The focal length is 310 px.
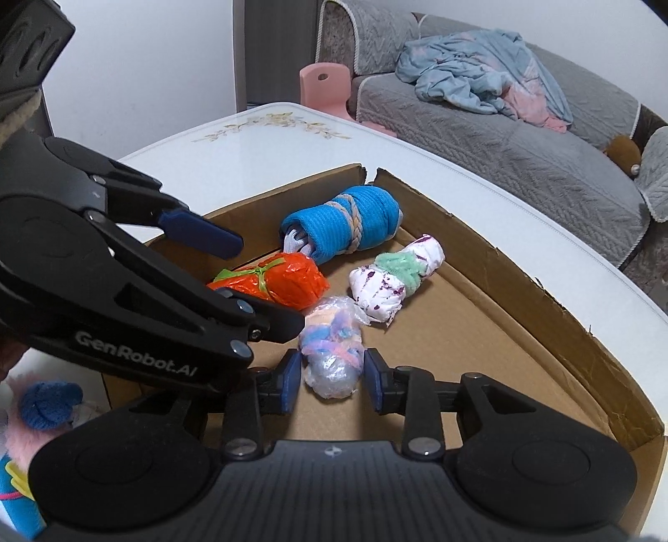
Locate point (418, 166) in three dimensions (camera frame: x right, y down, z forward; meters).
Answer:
(0.108, -0.148, 0.357)

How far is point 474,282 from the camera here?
0.691 feet

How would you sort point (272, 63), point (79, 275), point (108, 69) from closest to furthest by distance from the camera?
point (79, 275)
point (108, 69)
point (272, 63)

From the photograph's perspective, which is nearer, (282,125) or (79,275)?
(79,275)

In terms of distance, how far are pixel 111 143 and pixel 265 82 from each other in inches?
52.05

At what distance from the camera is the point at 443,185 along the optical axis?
33.0 cm

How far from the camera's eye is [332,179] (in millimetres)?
231

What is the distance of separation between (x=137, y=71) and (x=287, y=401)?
134.4cm

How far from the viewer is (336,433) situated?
149 millimetres

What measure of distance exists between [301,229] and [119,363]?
153 millimetres

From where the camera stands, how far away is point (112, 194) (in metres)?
0.112

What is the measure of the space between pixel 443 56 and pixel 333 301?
4.113ft

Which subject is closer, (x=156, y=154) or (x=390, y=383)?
(x=390, y=383)

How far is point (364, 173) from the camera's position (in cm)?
24.8

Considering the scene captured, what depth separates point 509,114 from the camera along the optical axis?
87.4 cm

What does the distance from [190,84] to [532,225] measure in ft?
4.463

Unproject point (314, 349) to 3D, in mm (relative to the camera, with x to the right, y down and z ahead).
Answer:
(-9, 34, 157)

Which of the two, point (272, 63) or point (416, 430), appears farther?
point (272, 63)

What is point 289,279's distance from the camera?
0.169 metres

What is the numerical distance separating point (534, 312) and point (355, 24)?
120.9 cm

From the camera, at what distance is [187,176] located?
0.317 meters

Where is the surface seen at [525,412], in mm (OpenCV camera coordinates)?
(48, 32, 61)

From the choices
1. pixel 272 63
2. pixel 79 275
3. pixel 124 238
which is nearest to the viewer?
pixel 79 275
